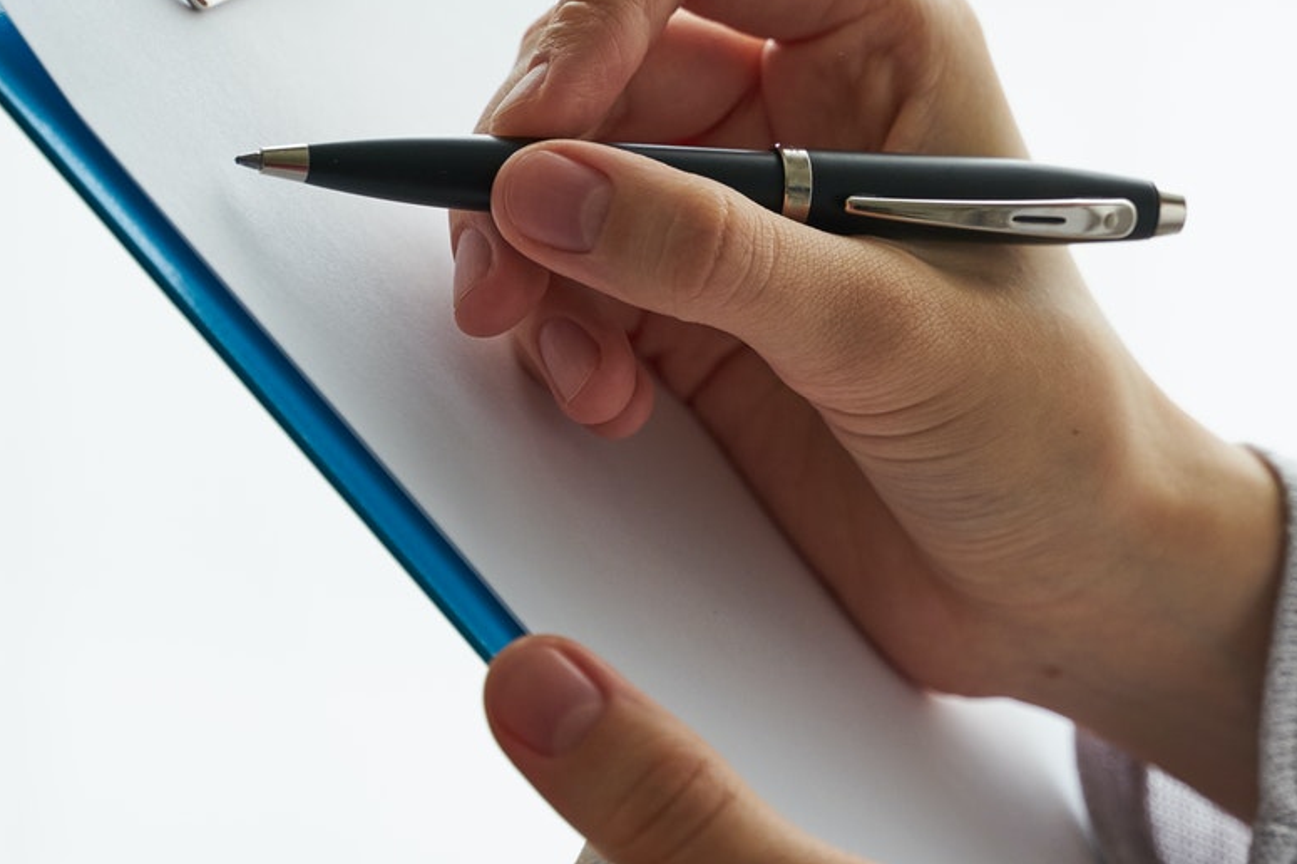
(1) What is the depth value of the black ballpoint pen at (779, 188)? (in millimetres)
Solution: It's about 398mm away.
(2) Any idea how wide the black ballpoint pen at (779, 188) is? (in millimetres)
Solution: Something like 10mm.
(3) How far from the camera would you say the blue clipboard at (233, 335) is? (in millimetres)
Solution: Close to 341mm.
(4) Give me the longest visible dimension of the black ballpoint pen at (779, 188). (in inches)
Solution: 5.7in or so.
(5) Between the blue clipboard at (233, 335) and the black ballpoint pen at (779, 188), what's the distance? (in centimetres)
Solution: Close to 9.2cm.
